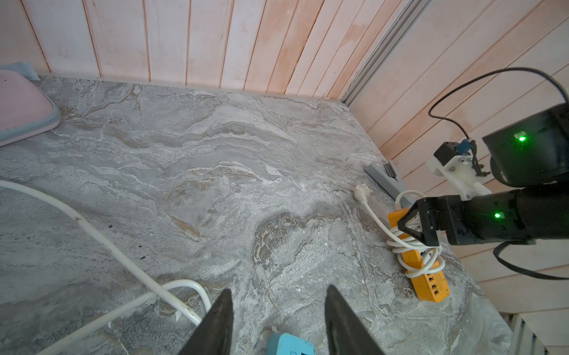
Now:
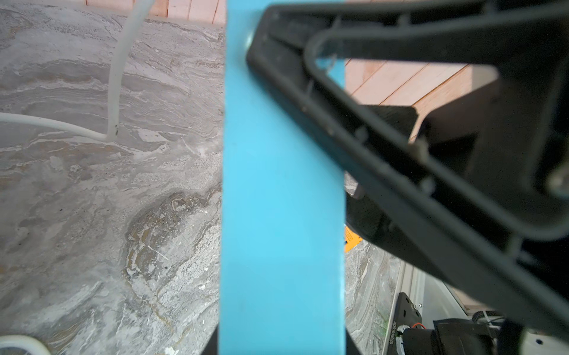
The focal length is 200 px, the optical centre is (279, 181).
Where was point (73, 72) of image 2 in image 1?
[237, 128]
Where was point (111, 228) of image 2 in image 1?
[247, 226]
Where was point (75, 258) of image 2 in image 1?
[229, 240]
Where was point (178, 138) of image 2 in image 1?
[288, 174]
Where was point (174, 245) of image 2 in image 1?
[282, 250]
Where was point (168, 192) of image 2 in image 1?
[280, 211]
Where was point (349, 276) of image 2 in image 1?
[435, 338]
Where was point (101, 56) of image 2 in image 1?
[250, 119]
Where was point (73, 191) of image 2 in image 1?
[231, 198]
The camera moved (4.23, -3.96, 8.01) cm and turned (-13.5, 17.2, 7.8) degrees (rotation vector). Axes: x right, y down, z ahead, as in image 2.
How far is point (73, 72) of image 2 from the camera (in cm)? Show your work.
In image 1: (237, 128)
Lens distortion: small, but non-square pixels can throw off triangulation
Depth by eye ≈ 25.3 cm
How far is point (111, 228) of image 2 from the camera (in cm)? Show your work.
In image 1: (247, 226)
Lens distortion: small
Without the rotation = (247, 226) rotated by (13.5, -17.2, -7.8) degrees = (186, 188)
Disparity in x = 186 − 111 = 75 px
Pixels from centre = 186 − 279 = -93 px
Depth = (focal length × move right − pixels from centre × move ahead) / disparity = (200 × 4.23 − (-93) × 8.01) / 75 = (846 − (-744.93)) / 75 = 1590.93 / 75 = 21.2 cm
